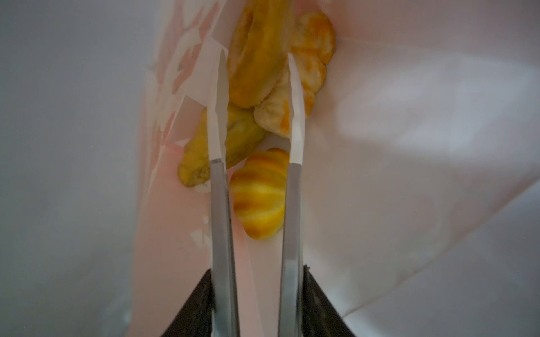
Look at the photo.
1. what's the side-to-side gap from the fingers to the fake bread
No need to be exact.
16 mm right
2. Give me the side offset to the ridged bun, measured from the fingertips. No need to be exact.
3 mm right
3. Depth of the fake bread from the viewer? No need to be exact.
165 mm
4. How much farther forward along the approach axis is the ridged bun than the fingertips? No need to be exact.
77 mm
